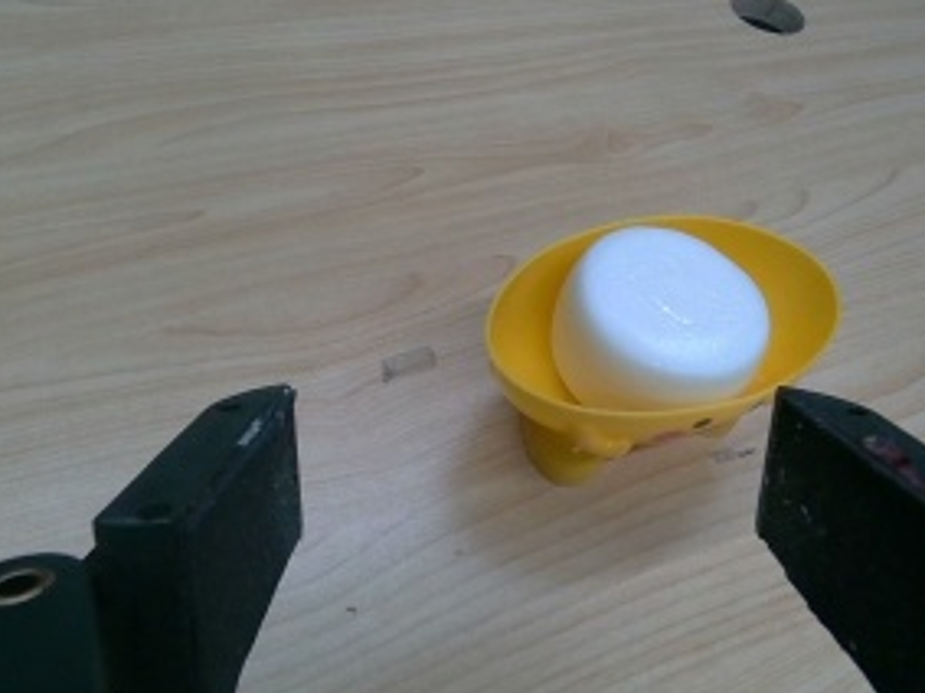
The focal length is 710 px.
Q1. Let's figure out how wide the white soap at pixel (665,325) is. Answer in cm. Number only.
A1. 6.4

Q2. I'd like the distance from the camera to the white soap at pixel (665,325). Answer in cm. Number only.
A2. 20.8

